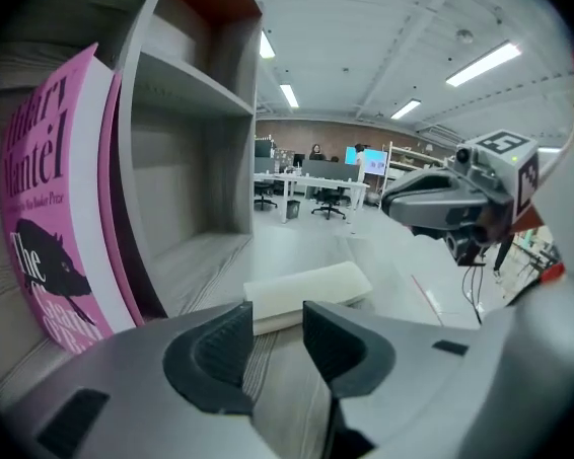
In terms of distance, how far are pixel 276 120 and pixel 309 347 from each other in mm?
5719

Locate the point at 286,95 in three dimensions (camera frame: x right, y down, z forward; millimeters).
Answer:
(35, -3449, 3149)

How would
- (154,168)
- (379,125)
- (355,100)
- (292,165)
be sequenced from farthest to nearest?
(379,125) → (355,100) → (292,165) → (154,168)

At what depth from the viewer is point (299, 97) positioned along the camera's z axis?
3378 millimetres

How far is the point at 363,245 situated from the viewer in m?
0.351

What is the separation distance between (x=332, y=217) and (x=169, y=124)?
311.3 centimetres

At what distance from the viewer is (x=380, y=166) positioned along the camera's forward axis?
4135 mm

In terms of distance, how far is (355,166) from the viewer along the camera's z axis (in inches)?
80.58

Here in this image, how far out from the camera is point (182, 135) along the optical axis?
0.786ft

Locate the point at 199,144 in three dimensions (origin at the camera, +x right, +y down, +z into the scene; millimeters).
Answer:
(-203, -199, 293)

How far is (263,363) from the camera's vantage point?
11.5cm

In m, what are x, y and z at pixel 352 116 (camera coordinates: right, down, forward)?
(2.143, -3.605, 4.000)

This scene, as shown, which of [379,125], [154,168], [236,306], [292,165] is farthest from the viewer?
[379,125]

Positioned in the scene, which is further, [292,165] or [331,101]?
[331,101]

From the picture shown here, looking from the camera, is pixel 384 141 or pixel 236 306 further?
pixel 384 141

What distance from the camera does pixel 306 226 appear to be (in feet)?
8.453

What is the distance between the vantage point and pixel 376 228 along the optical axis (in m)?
2.592

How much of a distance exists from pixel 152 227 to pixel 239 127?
0.876 ft

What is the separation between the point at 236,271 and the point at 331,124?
549.5 cm

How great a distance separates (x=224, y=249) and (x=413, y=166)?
19.226 feet

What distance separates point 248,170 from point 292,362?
332mm

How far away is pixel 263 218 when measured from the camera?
2.903 metres
